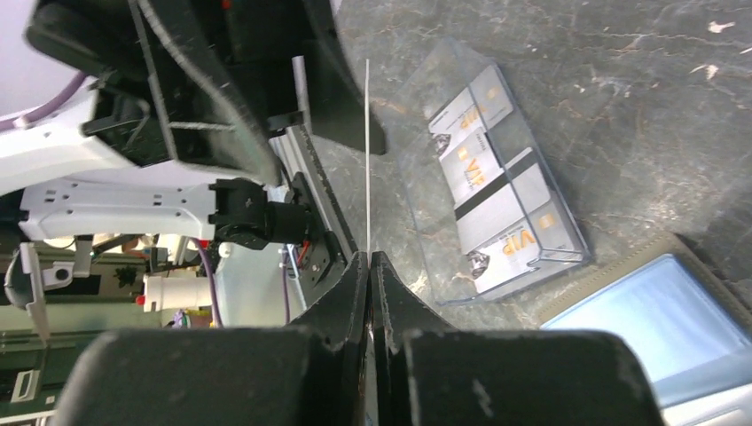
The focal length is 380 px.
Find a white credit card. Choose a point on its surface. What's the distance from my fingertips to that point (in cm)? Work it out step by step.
Where the fingertips would meet: pixel (371, 258), depth ≈ 14.9 cm
White credit card: pixel (455, 122), depth ≈ 37.2 cm
Forward = object depth - fingertip depth = 37.2 - 14.9 = 22.3 cm
Right of the fingertips ≈ 8.0 cm
Down from the fingertips ≈ -10.7 cm
Straight-line distance = √(forward² + right² + down²) = √(22.3² + 8.0² + (-10.7)²) = 26.0 cm
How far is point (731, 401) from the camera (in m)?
0.192
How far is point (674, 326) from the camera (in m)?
0.202
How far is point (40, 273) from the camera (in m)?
0.729
